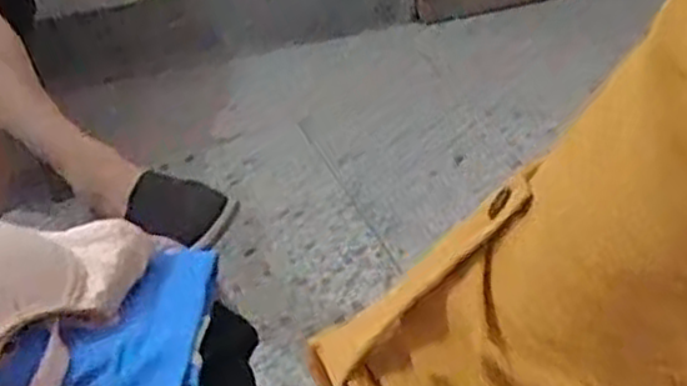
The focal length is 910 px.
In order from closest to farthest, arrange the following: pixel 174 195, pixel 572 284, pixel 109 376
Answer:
pixel 572 284 → pixel 109 376 → pixel 174 195

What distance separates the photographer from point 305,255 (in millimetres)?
1515

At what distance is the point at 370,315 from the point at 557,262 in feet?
0.28

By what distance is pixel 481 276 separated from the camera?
1.078 feet

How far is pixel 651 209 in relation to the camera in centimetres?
27.6

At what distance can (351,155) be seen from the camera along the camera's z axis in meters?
1.77

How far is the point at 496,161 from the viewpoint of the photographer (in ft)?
5.88

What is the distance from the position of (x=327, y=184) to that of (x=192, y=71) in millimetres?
748

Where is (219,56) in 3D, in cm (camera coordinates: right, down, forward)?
(-32.9, -36.1, 239.5)

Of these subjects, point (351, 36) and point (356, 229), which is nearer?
point (356, 229)

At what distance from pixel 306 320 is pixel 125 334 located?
805mm

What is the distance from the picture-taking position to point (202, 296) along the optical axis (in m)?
0.64

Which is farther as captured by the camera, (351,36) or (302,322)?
(351,36)

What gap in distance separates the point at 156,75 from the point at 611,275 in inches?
75.11

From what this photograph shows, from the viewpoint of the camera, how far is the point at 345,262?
149.8 centimetres

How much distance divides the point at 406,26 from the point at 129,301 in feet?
5.82

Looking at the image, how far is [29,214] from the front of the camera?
65.29 inches

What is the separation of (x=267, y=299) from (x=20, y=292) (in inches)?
34.16

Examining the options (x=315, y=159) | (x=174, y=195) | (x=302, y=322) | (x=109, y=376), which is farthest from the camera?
(x=315, y=159)

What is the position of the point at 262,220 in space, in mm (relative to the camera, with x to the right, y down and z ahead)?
(-139, 47, 1573)

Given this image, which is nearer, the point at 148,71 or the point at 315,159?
the point at 315,159

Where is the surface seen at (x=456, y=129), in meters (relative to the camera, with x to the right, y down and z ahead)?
(0.228, -0.128, 1.827)

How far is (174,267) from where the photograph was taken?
0.66 metres
